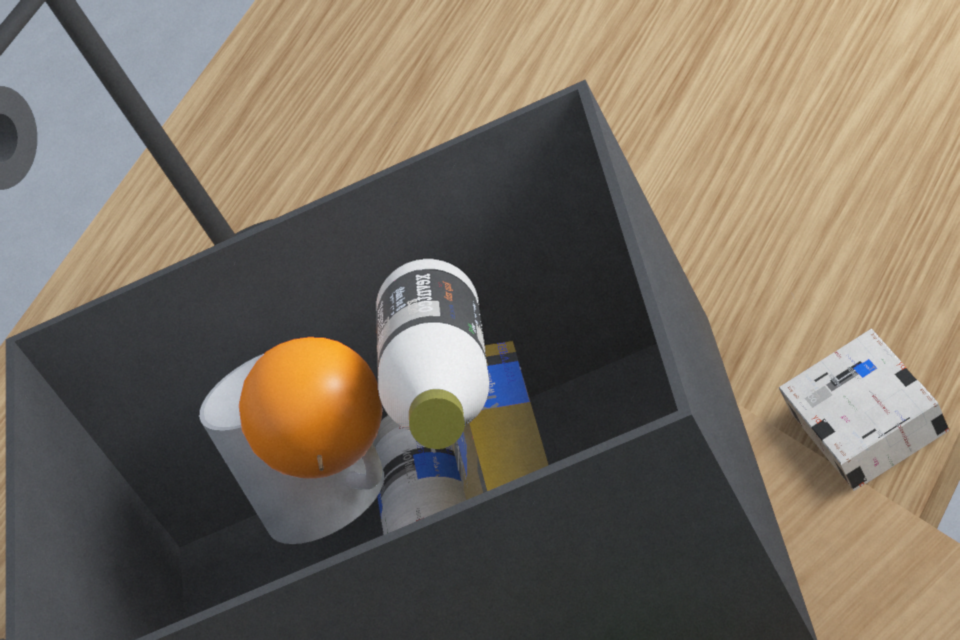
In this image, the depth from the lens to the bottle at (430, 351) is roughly 1.3m.
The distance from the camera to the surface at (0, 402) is 1.8m.
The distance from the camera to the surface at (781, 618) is 1.3m.
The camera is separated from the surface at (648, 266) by 1.3m.
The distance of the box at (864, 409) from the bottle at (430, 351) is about 0.3m.
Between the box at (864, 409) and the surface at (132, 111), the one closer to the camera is the box at (864, 409).
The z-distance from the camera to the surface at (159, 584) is 1.6m.
